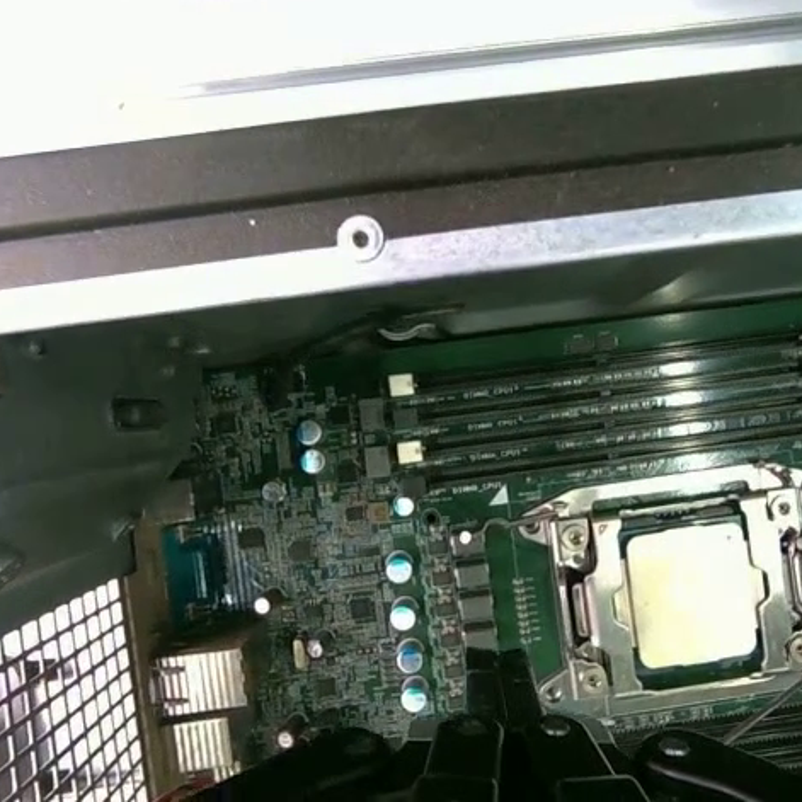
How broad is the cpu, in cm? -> 4.1 centimetres
